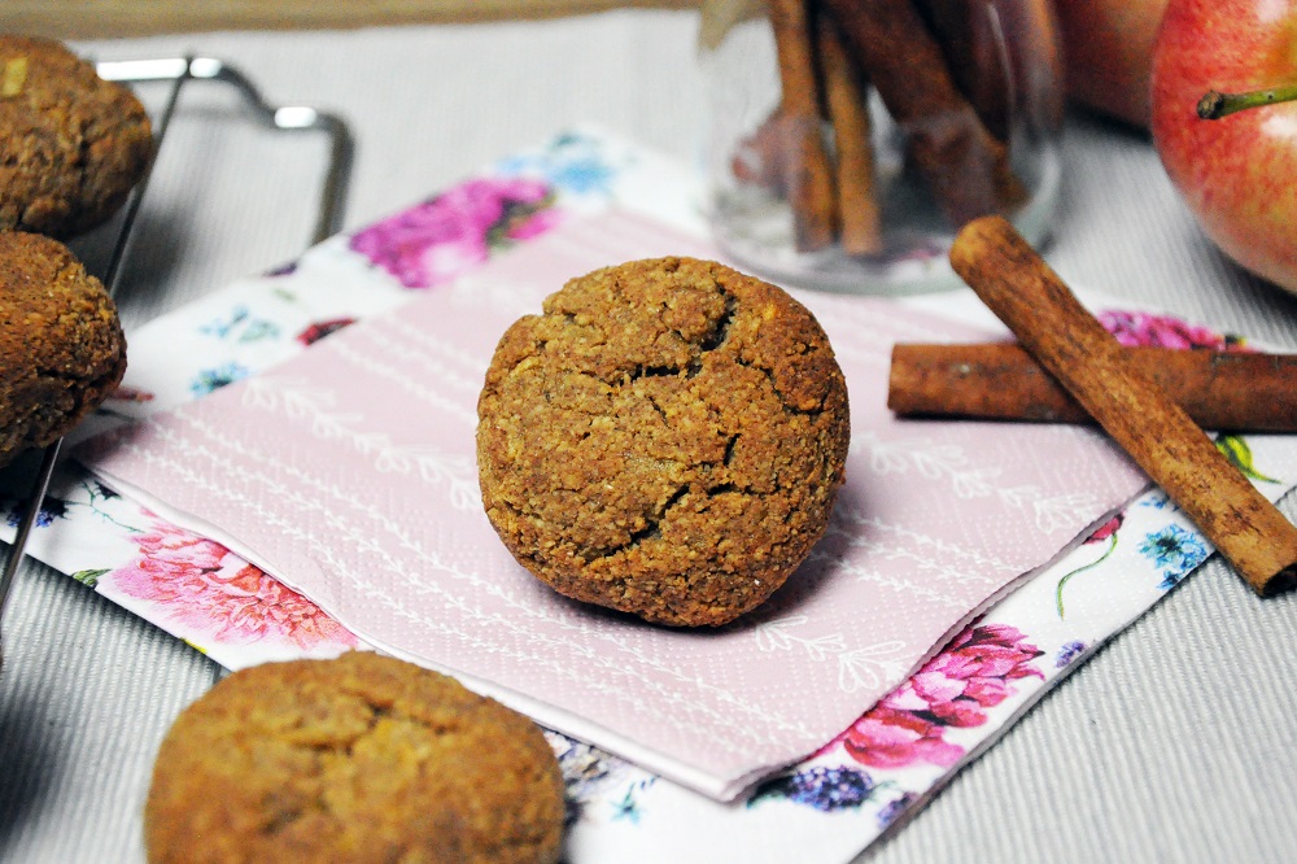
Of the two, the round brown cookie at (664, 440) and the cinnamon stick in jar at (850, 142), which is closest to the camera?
The round brown cookie.
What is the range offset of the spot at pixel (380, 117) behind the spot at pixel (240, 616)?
6.9 inches.
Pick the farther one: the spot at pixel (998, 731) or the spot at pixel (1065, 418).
The spot at pixel (1065, 418).
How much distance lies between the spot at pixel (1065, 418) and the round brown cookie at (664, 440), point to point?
3.5 inches.
